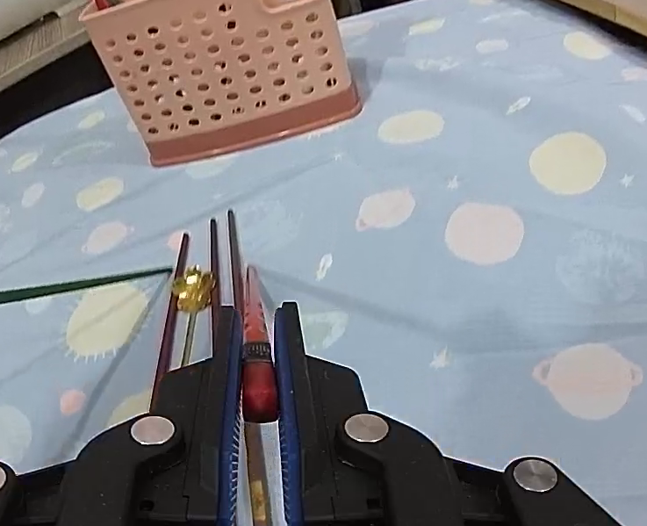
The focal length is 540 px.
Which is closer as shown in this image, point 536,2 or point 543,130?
point 543,130

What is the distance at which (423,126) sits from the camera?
38.4 centimetres

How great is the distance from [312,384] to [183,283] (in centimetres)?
24.7

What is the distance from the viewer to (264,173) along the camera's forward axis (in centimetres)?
39.7

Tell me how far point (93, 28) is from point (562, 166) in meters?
0.342

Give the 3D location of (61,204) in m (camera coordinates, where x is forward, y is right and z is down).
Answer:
(0.437, -0.229, -0.048)

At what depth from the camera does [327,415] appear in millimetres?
86

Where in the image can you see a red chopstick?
(255, 347)

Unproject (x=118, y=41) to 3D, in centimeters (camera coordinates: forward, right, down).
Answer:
(35.7, -15.0, -16.1)

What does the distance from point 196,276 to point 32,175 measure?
11.44 inches

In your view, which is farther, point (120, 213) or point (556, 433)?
point (120, 213)

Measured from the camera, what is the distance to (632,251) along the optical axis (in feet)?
0.877

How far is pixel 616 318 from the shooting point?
0.809 feet

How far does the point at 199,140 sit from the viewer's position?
425mm

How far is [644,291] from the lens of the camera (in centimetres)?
25.0

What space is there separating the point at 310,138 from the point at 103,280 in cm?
18.8

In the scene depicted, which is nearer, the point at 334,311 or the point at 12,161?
the point at 334,311

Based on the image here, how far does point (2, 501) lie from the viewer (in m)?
0.058
